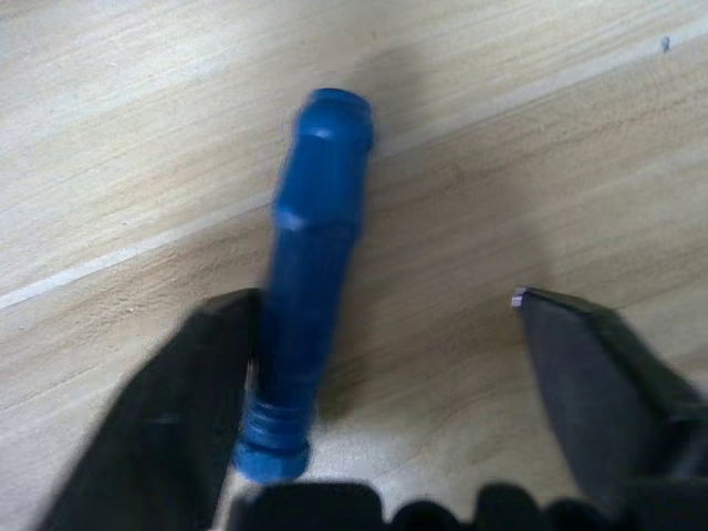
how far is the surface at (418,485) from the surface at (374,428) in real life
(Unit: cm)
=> Approximately 1.7 cm.
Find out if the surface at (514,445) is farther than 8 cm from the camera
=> yes
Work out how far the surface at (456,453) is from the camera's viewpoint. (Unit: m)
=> That's 0.104 m.
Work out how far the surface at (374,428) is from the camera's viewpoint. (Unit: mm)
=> Its depth is about 106 mm.
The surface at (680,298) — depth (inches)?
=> I'd say 4.1 in.
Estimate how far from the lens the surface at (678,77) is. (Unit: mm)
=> I'd estimate 107 mm.
